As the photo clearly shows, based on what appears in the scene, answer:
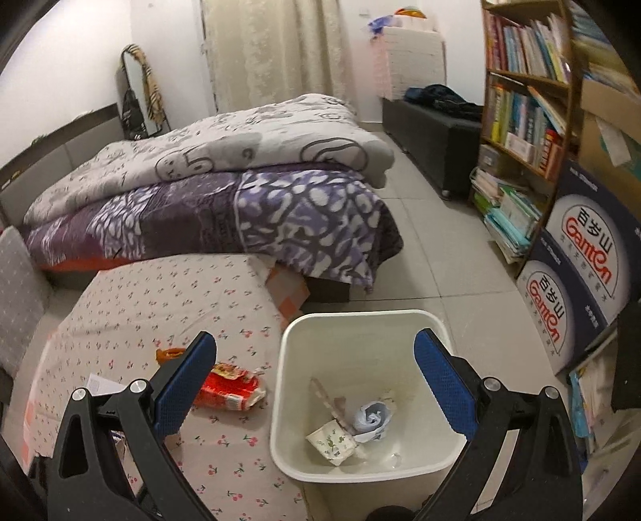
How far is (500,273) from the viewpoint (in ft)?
2.29

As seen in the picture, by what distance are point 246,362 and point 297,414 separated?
140 millimetres

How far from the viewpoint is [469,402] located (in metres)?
0.06

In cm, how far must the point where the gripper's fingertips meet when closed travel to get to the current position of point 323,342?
25.0

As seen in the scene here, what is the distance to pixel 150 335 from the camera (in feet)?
1.06

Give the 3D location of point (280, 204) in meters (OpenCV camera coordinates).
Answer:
(-0.065, -0.112, 0.440)

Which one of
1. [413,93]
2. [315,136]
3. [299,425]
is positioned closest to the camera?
[299,425]

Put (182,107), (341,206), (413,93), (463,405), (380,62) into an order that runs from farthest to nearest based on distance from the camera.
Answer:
(182,107) > (380,62) > (413,93) > (341,206) > (463,405)

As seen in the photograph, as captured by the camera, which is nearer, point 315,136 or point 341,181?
point 341,181

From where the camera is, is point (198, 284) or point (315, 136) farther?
point (315, 136)

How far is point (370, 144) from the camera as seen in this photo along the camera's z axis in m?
0.50

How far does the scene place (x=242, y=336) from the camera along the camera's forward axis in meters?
0.32

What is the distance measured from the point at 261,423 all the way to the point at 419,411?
10.50 inches

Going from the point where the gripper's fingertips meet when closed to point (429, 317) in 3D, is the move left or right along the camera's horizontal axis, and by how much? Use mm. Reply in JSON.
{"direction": "right", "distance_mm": 160}

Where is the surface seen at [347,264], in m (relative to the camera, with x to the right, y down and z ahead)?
(0.059, -0.003, 0.463)

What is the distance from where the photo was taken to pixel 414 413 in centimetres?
35.8

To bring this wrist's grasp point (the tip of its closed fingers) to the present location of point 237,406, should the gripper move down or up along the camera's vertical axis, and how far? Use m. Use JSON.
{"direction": "down", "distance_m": 0.111}

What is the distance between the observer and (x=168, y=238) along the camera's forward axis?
48.6 centimetres

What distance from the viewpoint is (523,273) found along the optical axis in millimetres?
599

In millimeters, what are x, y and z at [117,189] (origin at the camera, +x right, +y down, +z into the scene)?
(-666, -257, 600)

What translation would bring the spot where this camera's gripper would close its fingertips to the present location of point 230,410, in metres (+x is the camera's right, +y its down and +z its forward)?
(-0.103, 0.136, 0.115)

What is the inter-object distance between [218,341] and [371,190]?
0.40 meters

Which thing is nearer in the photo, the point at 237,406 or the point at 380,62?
the point at 237,406

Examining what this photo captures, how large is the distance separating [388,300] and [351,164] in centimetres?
38.7

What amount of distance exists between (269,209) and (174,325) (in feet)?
0.87

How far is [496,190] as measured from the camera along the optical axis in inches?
29.13

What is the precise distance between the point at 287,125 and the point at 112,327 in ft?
2.03
